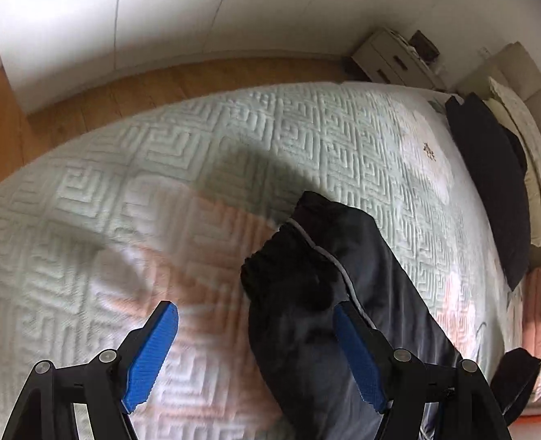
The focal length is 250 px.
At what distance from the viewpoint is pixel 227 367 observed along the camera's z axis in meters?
0.132

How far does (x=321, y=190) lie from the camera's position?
0.678 feet

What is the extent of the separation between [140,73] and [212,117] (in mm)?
865

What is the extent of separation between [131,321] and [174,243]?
2.07 inches

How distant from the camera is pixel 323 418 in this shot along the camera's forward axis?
115 millimetres

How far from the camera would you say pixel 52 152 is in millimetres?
119

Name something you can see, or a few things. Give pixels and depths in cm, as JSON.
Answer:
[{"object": "bed", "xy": [140, 171], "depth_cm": 14.5}]

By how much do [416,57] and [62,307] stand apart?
1.716 metres

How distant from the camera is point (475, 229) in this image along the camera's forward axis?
1.308ft

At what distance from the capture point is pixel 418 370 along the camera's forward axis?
0.061m

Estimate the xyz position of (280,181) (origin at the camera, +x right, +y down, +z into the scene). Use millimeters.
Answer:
(8, -30, 191)

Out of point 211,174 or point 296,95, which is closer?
point 211,174

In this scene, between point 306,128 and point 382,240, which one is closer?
point 382,240

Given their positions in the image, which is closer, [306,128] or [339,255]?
[339,255]

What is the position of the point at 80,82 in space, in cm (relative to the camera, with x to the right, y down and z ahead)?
(-65.2, -49.9, 59.6)

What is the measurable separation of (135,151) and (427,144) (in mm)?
437

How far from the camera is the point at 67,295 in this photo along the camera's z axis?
103 millimetres

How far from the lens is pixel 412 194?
0.931 feet
